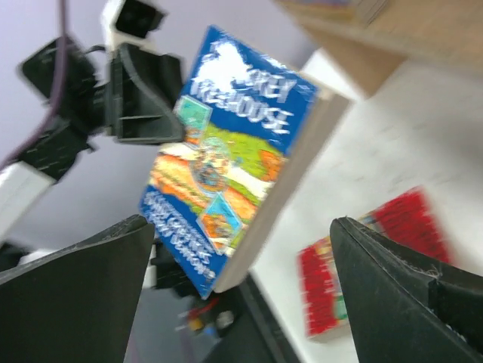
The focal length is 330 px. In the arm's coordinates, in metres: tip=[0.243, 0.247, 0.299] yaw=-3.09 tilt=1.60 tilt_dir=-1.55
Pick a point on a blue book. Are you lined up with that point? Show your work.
Blue book: at (247, 98)
Spot straight below the gripper: (475, 348)
Gap right in the picture ≈ -0.010 m
Gap up in the picture ≈ 0.126 m
Picture right, in the arm's axes = (cos(yaw), sin(yaw)) = (cos(-3.09), sin(-3.09)) = (-0.999, -0.052)
Picture up, in the arm's axes = (-sin(yaw), cos(yaw)) = (0.052, -0.999)
Move = gap right × picture right + gap up × picture up = -0.010 × (-0.999, -0.052) + 0.126 × (0.052, -0.999) = (0.017, -0.125) m
Target = tip + move = (0.243, 0.247) + (0.017, -0.125) = (0.260, 0.122) m
Length of the move = √(0.017² + (-0.125)²) = 0.126 m
Lined up (within 0.02 m)? 0.126 ≥ 0.02, so no
